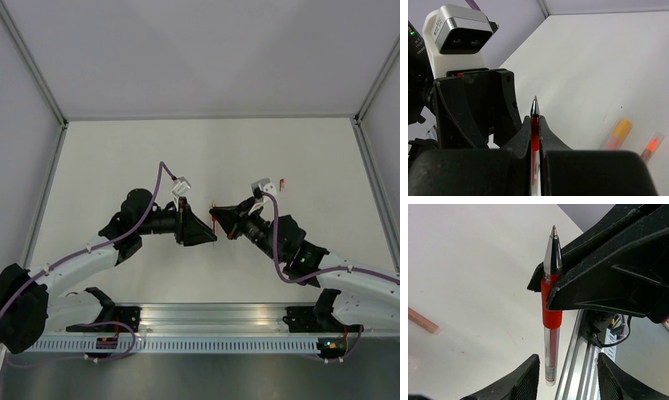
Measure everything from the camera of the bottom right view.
fingertips to the slim red plastic pen at (551, 314): 2 in.
